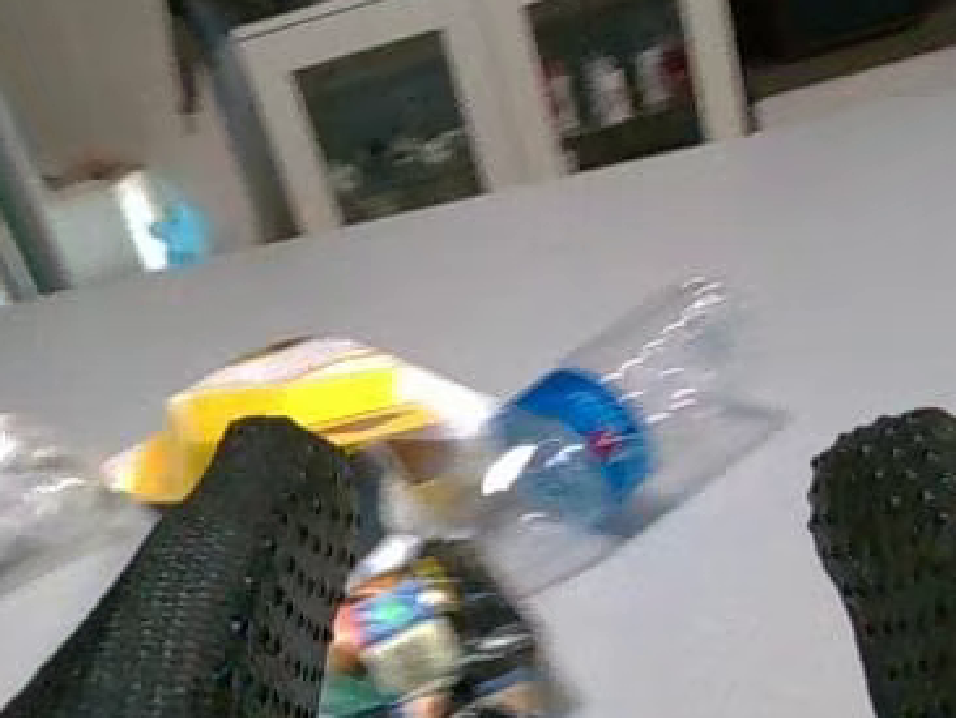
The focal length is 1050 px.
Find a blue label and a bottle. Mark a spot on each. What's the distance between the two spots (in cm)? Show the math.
Blue label: at (565, 395), depth ≈ 31.2 cm
Bottle: at (617, 413), depth ≈ 30.9 cm
Difference across the image ≈ 1.6 cm
Depth difference = 31.2 - 30.9 = 0.3 cm
Straight-line distance = √(difference across the image² + depth difference²) = √(1.6² + 0.3²) = 1.6 cm
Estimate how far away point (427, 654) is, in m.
0.247
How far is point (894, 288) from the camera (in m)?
0.432
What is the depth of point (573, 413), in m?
0.307
